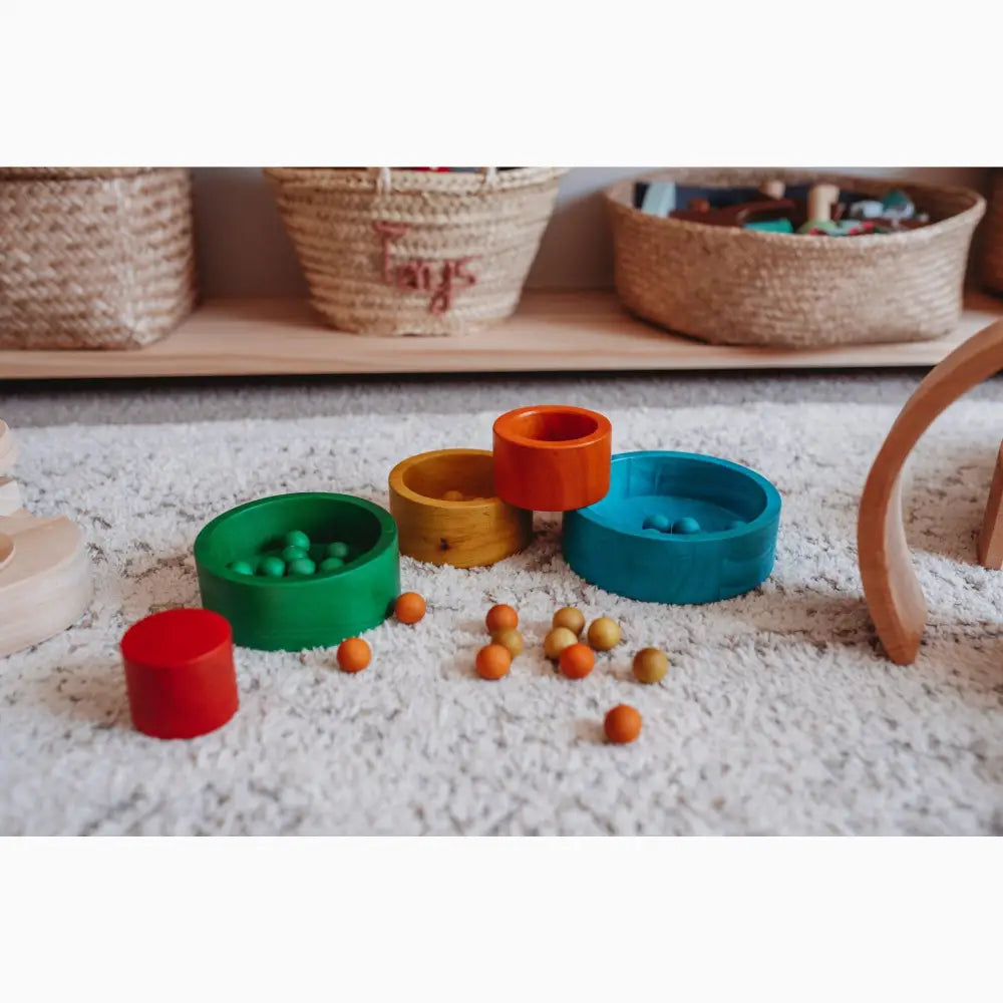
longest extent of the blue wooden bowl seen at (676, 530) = 142 millimeters.
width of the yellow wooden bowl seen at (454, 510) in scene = 102 millimeters.
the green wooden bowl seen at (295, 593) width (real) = 124 millimeters.
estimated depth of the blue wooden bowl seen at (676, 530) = 1065 millimeters.
